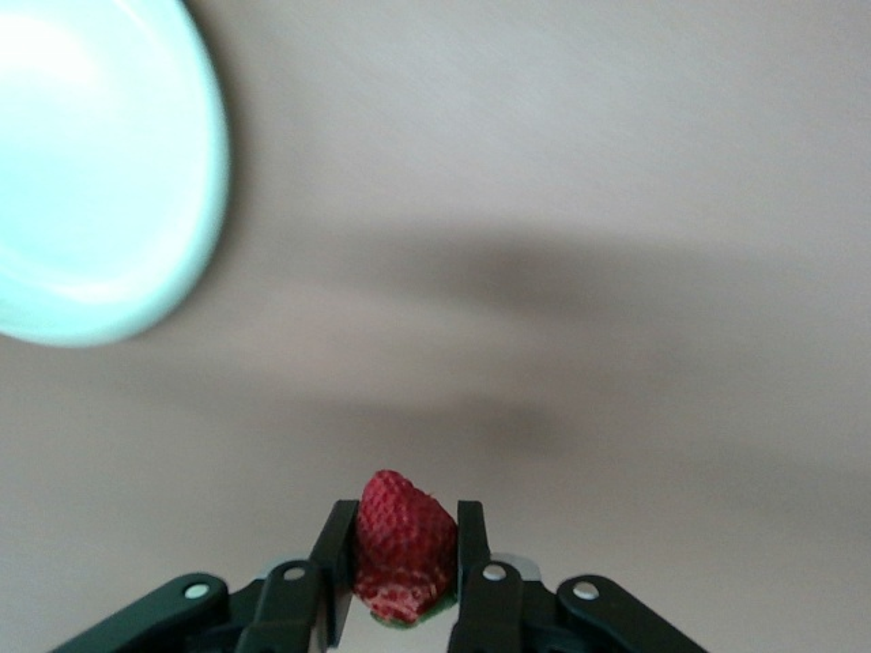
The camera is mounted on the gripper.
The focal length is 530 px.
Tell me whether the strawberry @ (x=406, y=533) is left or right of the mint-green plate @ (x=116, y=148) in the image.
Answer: right
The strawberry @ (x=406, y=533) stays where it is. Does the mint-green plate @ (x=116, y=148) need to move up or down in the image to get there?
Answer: down
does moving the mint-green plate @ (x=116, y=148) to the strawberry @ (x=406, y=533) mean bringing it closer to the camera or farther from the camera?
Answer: closer
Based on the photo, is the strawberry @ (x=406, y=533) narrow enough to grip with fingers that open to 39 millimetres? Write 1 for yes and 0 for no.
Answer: 1
